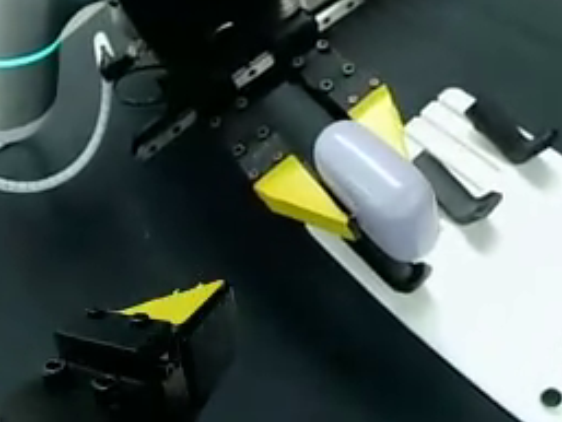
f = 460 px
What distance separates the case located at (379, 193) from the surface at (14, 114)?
~29.8 centimetres
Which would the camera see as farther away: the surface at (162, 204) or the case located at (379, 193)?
the surface at (162, 204)
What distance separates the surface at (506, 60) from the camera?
~33.8 centimetres
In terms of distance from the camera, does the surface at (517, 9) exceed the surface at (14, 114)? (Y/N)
Y
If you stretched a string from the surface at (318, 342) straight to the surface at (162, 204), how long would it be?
~17.8 centimetres
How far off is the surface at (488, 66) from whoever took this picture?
~34.1 centimetres
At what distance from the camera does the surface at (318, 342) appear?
~29.4 centimetres
